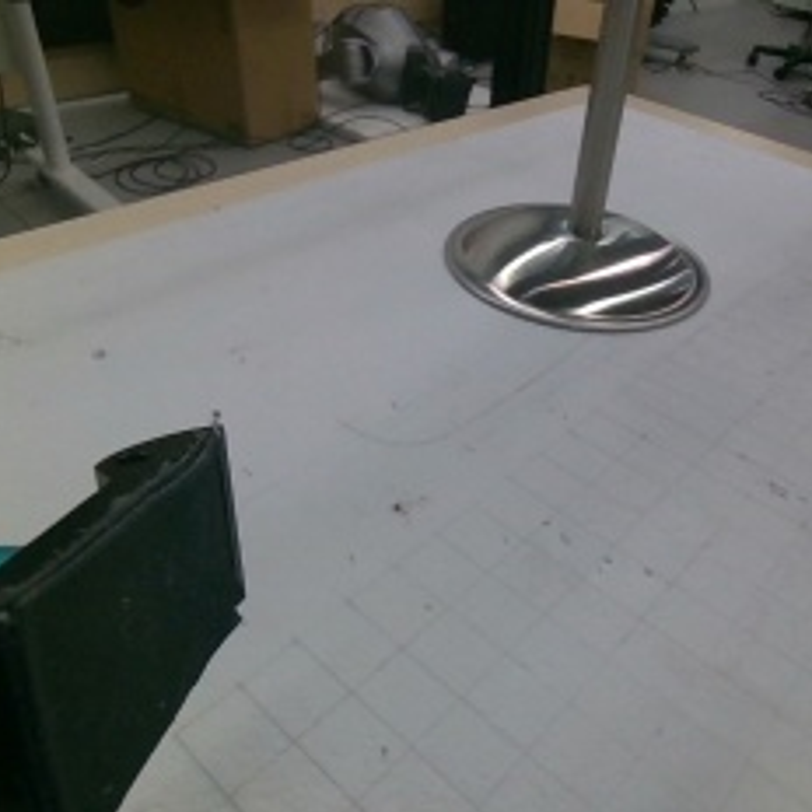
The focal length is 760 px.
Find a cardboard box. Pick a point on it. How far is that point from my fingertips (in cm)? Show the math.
Where the fingertips would meet: pixel (583, 469), depth ≈ 11.4 cm
Cardboard box: pixel (215, 61), depth ≈ 205.4 cm
Ahead = object depth − fingertip depth = 205.4 − 11.4 = 194.0 cm
Right of the fingertips ≈ -83.6 cm
Down from the fingertips ≈ -98.3 cm
Distance = √(ahead² + right² + down²) = √(194.0² + (-83.6)² + (-98.3)²) = 233.0 cm
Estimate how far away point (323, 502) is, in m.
0.27
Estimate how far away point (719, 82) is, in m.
3.28
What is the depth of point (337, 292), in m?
0.38
